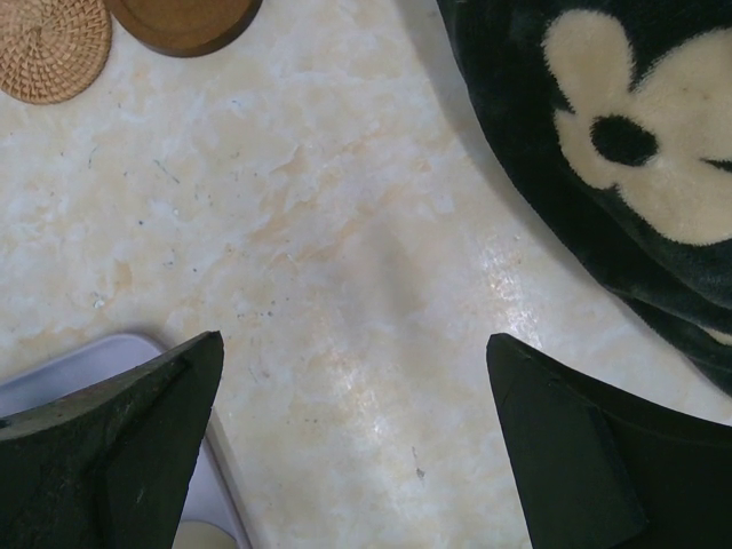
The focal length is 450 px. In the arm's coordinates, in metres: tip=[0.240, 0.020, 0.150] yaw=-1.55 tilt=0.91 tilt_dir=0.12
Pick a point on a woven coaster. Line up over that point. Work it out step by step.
Woven coaster: at (54, 40)
Going straight down, the gripper lands at: (384, 316)
Offset right in the picture ≈ -0.224 m
Offset up in the picture ≈ 0.186 m
Picture right, in the arm's axes = (cos(yaw), sin(yaw)) = (cos(-1.55), sin(-1.55)) = (0.021, -1.000)
Picture up, in the arm's axes = (-sin(yaw), cos(yaw)) = (1.000, 0.021)
Move = offset right × picture right + offset up × picture up = -0.224 × (0.021, -1.000) + 0.186 × (1.000, 0.021) = (0.181, 0.228) m
Target = tip + move = (0.240, 0.020) + (0.181, 0.228) = (0.421, 0.248) m
Distance to move = √(0.181² + 0.228²) = 0.291 m
Lined up before the move (within 0.02 m)? 0.291 ≥ 0.02, so no
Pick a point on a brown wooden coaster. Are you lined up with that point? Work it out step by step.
Brown wooden coaster: at (174, 28)
Going straight down, the gripper lands at: (384, 316)
Offset right in the picture ≈ -0.136 m
Offset up in the picture ≈ 0.187 m
Picture right, in the arm's axes = (cos(yaw), sin(yaw)) = (cos(-1.55), sin(-1.55)) = (0.021, -1.000)
Picture up, in the arm's axes = (-sin(yaw), cos(yaw)) = (1.000, 0.021)
Move = offset right × picture right + offset up × picture up = -0.136 × (0.021, -1.000) + 0.187 × (1.000, 0.021) = (0.184, 0.140) m
Target = tip + move = (0.240, 0.020) + (0.184, 0.140) = (0.424, 0.160) m
Distance to move = √(0.184² + 0.140²) = 0.231 m
Lined up (within 0.02 m)? 0.231 ≥ 0.02, so no
